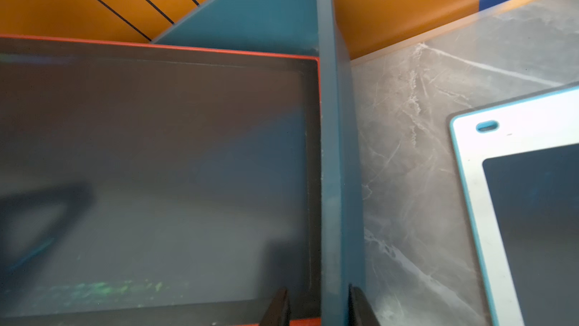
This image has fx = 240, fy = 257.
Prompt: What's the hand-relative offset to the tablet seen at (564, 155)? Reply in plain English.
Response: To get to the tablet seen at (564, 155): 12.0 cm to the right, 3.8 cm up and 4.6 cm forward.

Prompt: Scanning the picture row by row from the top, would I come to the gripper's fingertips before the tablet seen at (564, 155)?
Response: No.

